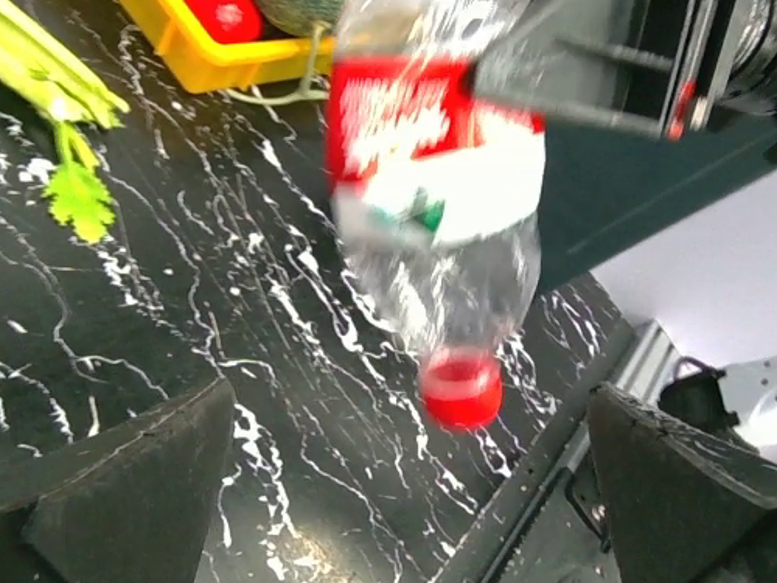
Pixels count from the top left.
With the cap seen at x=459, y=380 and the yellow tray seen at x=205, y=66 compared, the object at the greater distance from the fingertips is the yellow tray.
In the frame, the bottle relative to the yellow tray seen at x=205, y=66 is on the right.
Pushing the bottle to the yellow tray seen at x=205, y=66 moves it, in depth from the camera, farther
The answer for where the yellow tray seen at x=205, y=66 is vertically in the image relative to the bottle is up.
